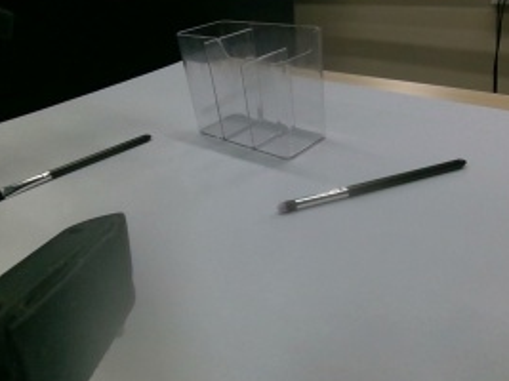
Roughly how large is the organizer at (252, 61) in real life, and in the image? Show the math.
Real size ≈ 12.4 cm
Edges: (248, 22), (254, 149)
Apparent size = √((254 - 248)² + (149 - 22)²) = 127 px
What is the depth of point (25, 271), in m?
0.065
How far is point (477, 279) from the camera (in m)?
0.226
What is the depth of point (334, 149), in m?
0.374
